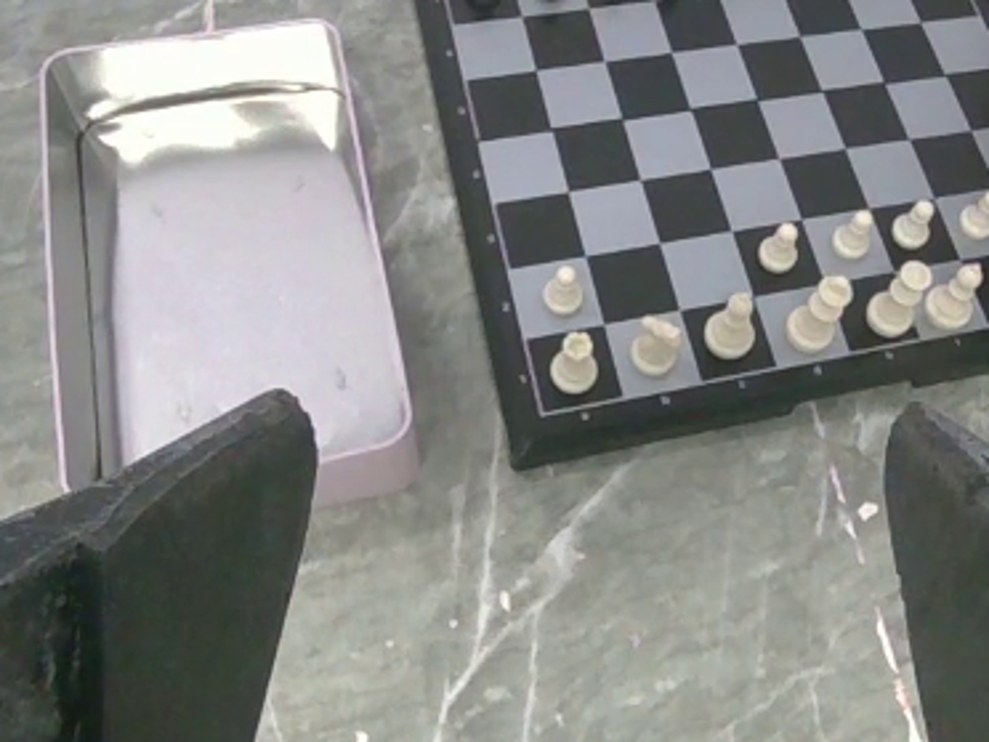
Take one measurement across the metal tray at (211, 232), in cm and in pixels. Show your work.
Physical size ≈ 12.4 cm
Opposite edges: (48, 293), (378, 255)
Size in the image = √((378 − 48)² + (293 − 255)²) = 332 px
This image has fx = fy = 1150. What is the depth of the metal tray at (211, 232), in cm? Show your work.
Distance from the camera = focal length × physical size ÷ size in the image = 1150 × 12.4 ÷ 332 = 43.0 cm
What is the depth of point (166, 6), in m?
0.526
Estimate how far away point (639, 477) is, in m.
0.448
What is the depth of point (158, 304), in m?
0.455
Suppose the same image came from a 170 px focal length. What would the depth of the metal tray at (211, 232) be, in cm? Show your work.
Distance from the camera = focal length × physical size ÷ size in the image = 170 × 12.4 ÷ 332 = 6.3 cm
